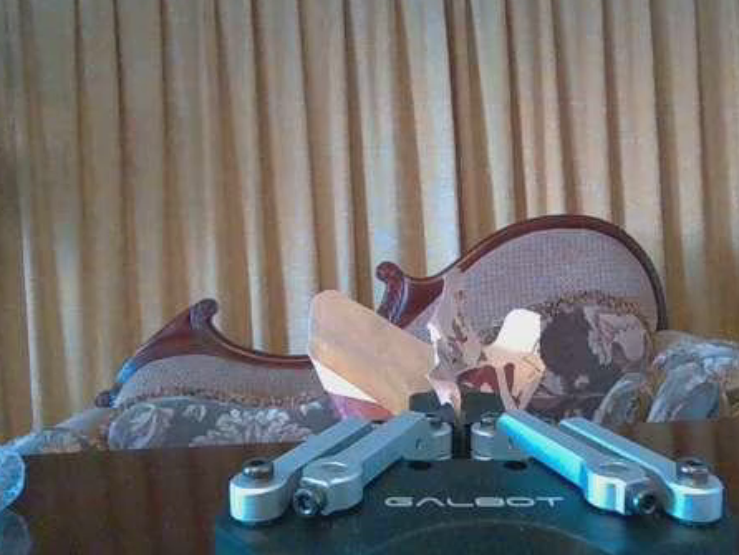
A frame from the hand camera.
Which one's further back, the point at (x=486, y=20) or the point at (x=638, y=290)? The point at (x=486, y=20).
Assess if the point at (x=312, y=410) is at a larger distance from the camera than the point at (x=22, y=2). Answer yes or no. No.
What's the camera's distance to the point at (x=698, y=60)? 2.3 metres.
